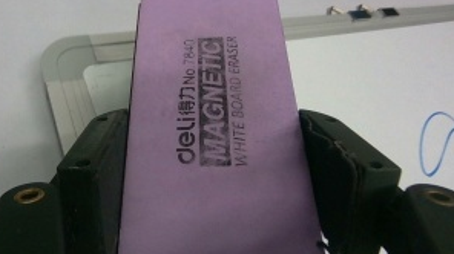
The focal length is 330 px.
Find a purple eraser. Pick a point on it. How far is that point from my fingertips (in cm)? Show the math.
Where the fingertips would meet: at (209, 146), depth: about 11.4 cm
Purple eraser: at (220, 231), depth: about 7.8 cm
Ahead = object depth - fingertip depth = 7.8 - 11.4 = -3.6 cm
Right of the fingertips: about 0.0 cm
Down from the fingertips: about 1.8 cm
Distance = sqrt(ahead^2 + right^2 + down^2) = sqrt((-3.6)^2 + 0.0^2 + 1.8^2) = 4.0 cm
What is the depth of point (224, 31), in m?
0.10
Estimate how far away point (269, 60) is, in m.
0.10
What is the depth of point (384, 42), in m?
0.24
